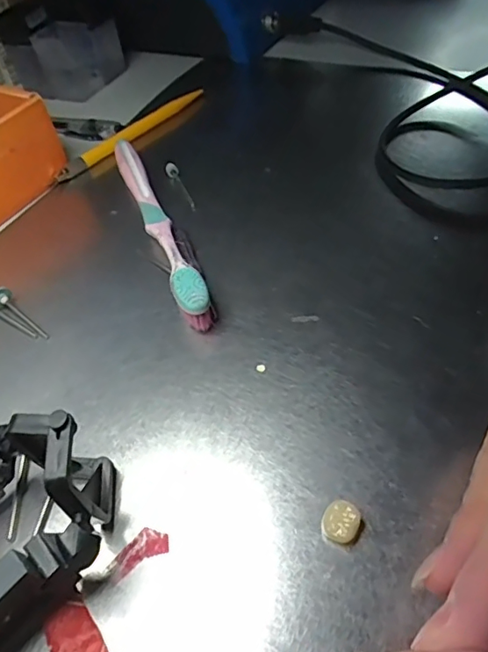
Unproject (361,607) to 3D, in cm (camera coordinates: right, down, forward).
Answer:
(3.5, 8.3, 15.2)

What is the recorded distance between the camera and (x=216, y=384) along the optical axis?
0.21 metres

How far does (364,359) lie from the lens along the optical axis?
8.22 inches

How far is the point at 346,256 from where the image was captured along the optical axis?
9.88 inches

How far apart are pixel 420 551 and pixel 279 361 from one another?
0.283 feet

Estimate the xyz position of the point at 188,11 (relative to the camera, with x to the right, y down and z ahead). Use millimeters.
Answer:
(-46, -261, 426)

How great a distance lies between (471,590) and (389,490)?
0.07m

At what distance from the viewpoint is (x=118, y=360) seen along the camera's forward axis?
22.6 cm

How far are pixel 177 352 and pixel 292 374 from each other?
0.167 feet

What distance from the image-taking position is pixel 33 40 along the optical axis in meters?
0.40

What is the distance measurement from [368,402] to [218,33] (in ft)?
1.16

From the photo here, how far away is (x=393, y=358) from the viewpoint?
208 mm

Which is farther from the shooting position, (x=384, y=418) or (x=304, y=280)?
(x=304, y=280)

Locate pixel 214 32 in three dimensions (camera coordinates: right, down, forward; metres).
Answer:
(-0.024, -0.239, 0.417)

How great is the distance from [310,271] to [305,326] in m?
0.04

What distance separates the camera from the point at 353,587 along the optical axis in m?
0.15

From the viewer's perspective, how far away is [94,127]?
371 mm

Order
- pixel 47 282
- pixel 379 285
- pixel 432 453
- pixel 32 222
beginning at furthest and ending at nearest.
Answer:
pixel 32 222, pixel 47 282, pixel 379 285, pixel 432 453

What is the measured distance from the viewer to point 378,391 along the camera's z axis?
7.80 inches

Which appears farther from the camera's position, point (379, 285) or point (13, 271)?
point (13, 271)

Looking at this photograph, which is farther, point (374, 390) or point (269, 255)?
point (269, 255)

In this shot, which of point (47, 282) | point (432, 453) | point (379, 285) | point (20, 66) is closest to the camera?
point (432, 453)
